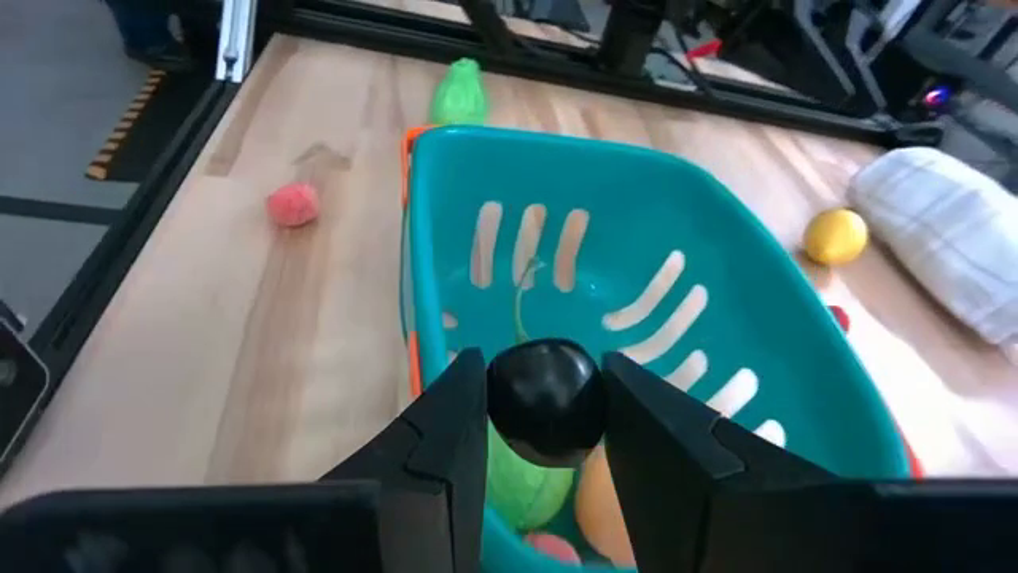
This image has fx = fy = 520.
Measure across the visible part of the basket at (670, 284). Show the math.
True size ≈ 16.6 cm
Edge pixels: (403, 246), (839, 330)
Size in the image = √((839 - 403)² + (330 - 246)²) = 444 px
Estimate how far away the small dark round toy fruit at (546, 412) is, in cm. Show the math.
True size ≈ 2.4 cm
Edge pixels: (546, 339), (546, 465)
Size in the image = 465 - 339 = 126 px
Depth = focal length × true size / size in the image = 520 × 2.4 / 126 = 9.9 cm
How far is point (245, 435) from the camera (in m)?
0.219
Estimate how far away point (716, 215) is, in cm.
25.4
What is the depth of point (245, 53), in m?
0.424
